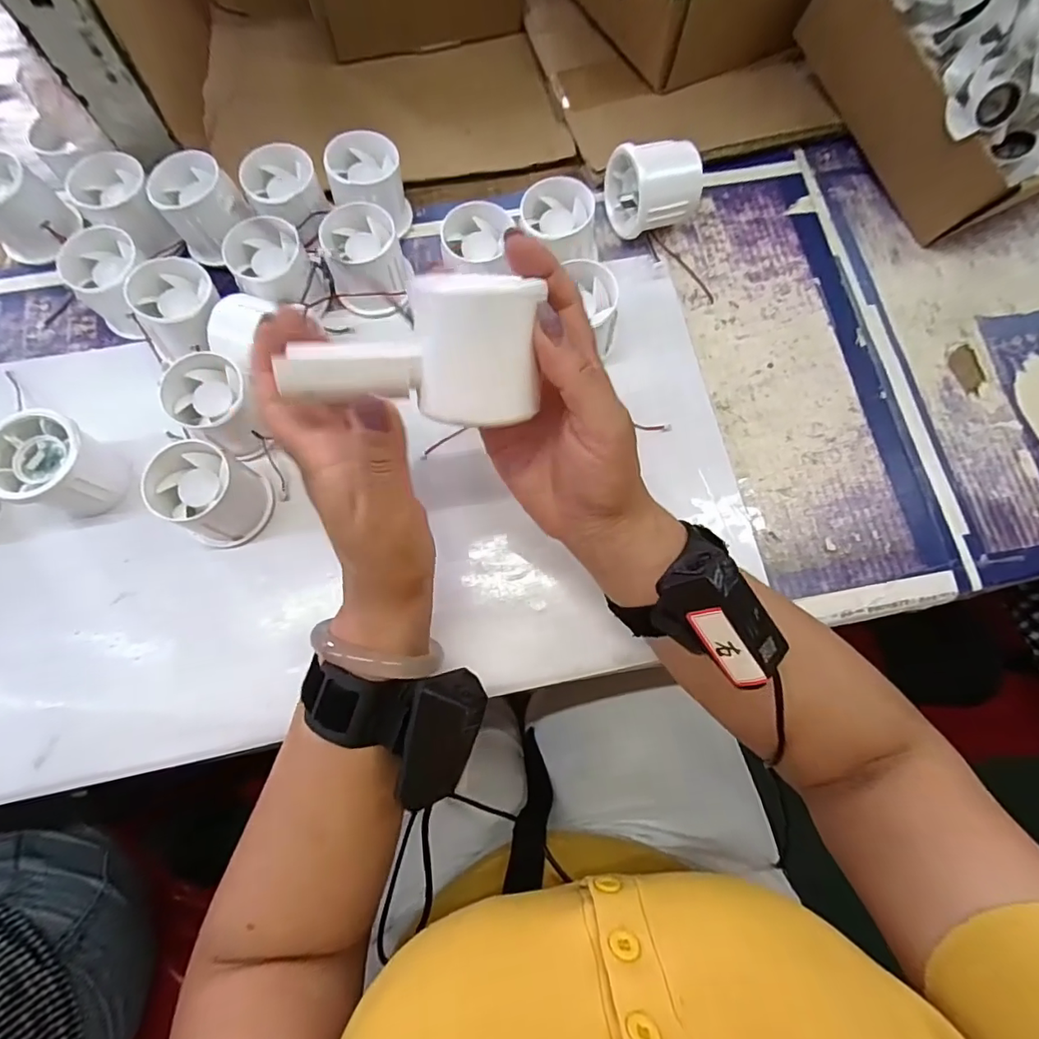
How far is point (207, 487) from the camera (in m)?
0.303
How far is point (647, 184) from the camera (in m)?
0.350
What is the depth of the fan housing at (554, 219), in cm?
37.2
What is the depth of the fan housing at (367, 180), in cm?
37.9
